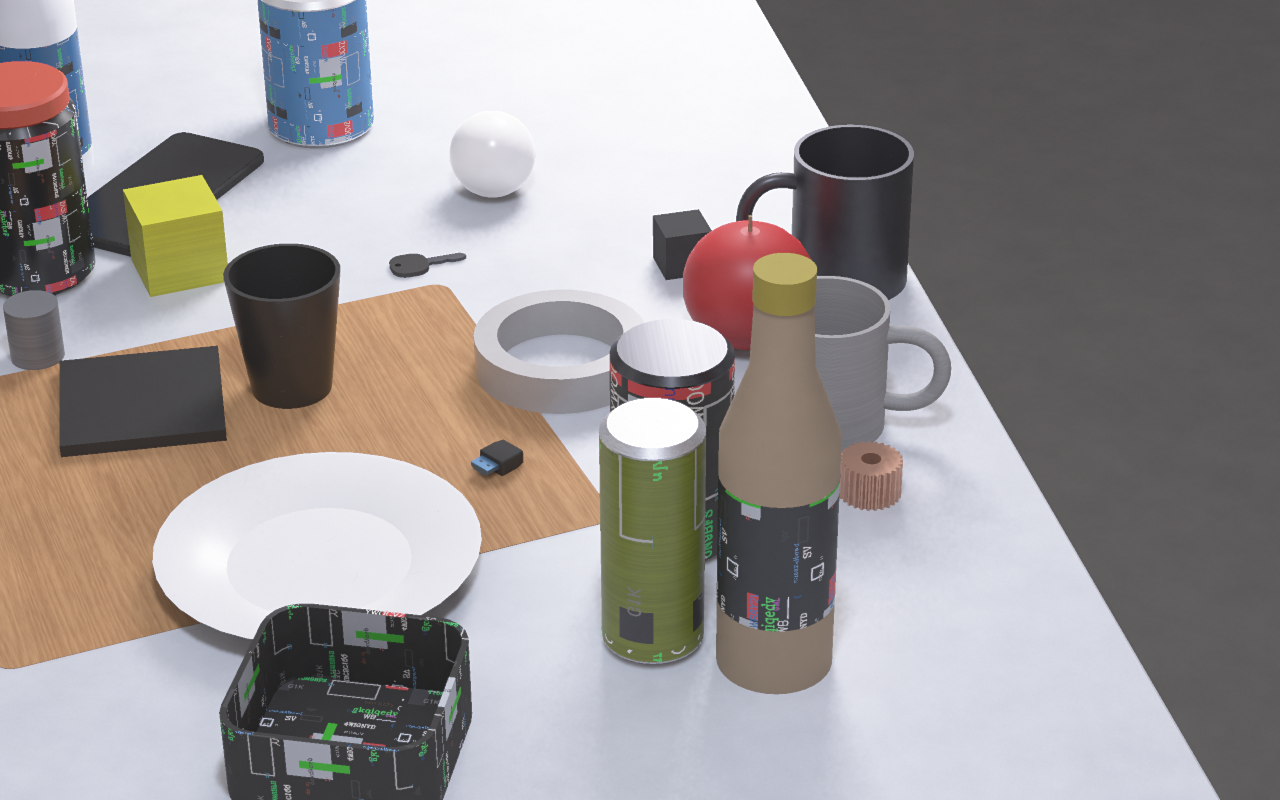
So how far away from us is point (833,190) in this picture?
1.65 metres
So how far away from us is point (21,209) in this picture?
1.66 metres
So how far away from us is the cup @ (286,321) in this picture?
1.55 metres
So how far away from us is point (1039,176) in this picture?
3.24 metres
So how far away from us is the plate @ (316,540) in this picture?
1.47 metres
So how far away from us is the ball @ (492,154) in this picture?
1.78 metres
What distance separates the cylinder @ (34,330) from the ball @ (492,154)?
0.33 metres
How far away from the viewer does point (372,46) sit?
2.01 metres
